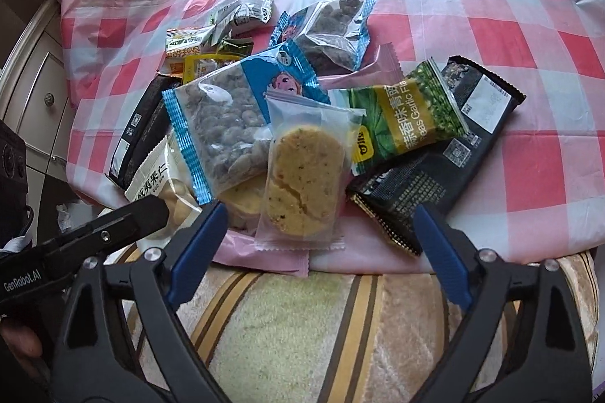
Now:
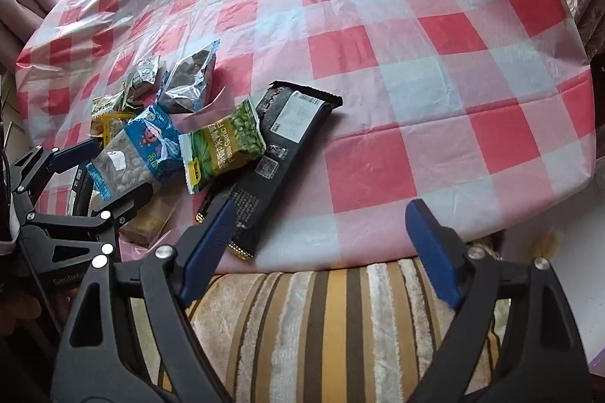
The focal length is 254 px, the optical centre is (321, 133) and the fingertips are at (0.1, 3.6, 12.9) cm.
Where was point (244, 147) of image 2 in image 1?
[441, 125]
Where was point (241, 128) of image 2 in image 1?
[435, 100]
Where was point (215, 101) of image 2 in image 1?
[377, 61]
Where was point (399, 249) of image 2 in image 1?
[548, 252]
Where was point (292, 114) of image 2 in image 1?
[484, 100]
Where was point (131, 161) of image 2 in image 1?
[243, 115]
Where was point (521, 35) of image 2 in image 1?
out of view
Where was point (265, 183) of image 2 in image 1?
[454, 171]
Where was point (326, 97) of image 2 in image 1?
[510, 90]
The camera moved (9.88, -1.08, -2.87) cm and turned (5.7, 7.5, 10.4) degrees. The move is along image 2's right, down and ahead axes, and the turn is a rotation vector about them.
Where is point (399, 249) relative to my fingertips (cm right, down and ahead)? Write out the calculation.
Same point in image 1: (548, 252)
Lens distortion: too large to triangulate
Depth ~ 14.1 cm
Right of the camera ~ 4.9 cm
Down from the camera ~ 7.2 cm
Offset = (right, down, depth) - fingertips = (4.9, 7.2, 14.1) - (0.1, 3.6, 12.9) = (4.8, 3.6, 1.2) cm
Between the fingers? no
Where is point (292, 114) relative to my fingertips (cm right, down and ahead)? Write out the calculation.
Same point in image 1: (484, 100)
Lens distortion: too large to triangulate
Depth ~ 18.0 cm
Right of the camera = (x - centre x) * depth / focal length = (292 - 321) * 18.0 / 254 = -2.1 cm
Down from the camera = (y - centre y) * depth / focal length = (114 - 133) * 18.0 / 254 = -1.3 cm
Offset = (right, down, depth) - fingertips = (-2.1, -1.3, 18.0) - (0.1, 3.6, 12.9) = (-2.2, -4.9, 5.1) cm
Between the fingers? no
